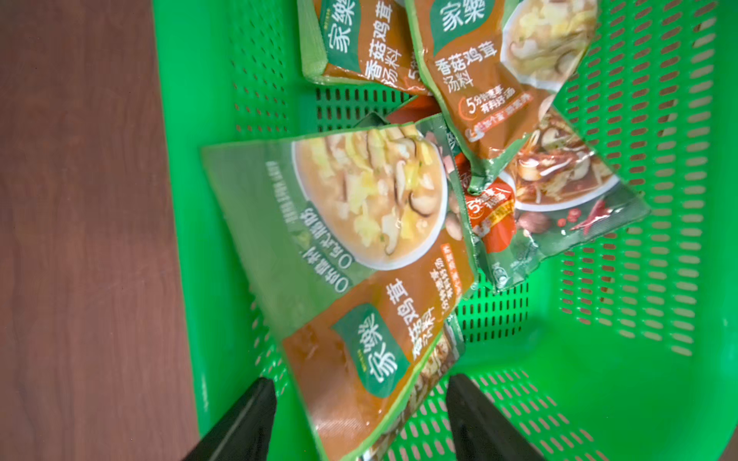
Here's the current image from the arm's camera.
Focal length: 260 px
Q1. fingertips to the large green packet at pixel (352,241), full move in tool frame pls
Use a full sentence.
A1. The gripper-frame move from the fingertips to the large green packet at pixel (352,241) is 0.5 cm to the left, 3.7 cm up and 3.3 cm forward.

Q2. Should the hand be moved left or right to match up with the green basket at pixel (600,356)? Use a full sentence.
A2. The side of the gripper that the green basket is on is the right.

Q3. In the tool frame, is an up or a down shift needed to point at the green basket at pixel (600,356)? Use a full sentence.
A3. In gripper coordinates, the vertical direction toward the green basket at pixel (600,356) is down.

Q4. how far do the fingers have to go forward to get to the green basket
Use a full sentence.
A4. The approach-axis offset between the TCP and the green basket is 6.3 cm.

